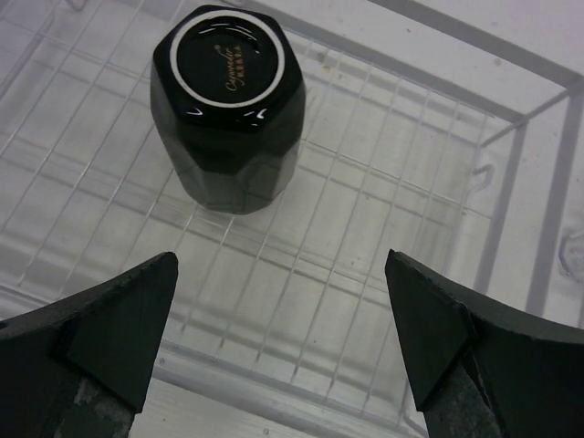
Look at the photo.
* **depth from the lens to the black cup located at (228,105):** 5.6 in
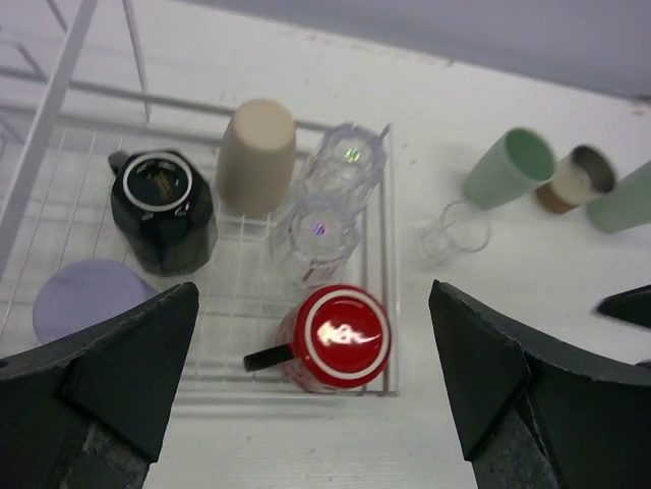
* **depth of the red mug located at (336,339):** 12.1 in
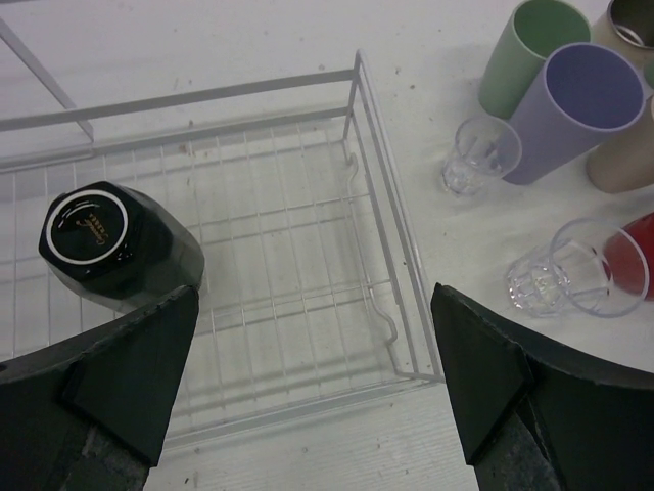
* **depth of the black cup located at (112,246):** 9.1 in
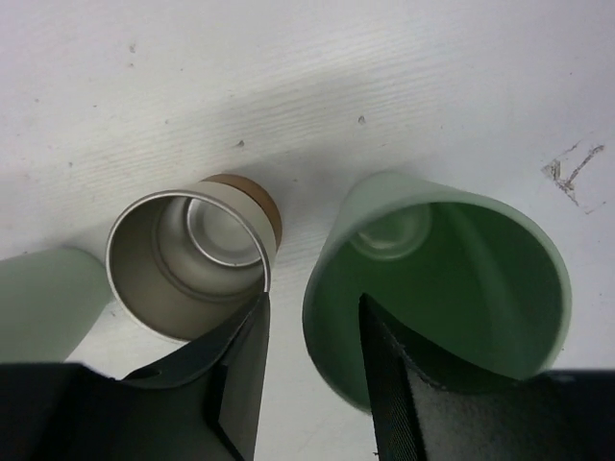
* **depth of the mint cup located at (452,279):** 7.8 in
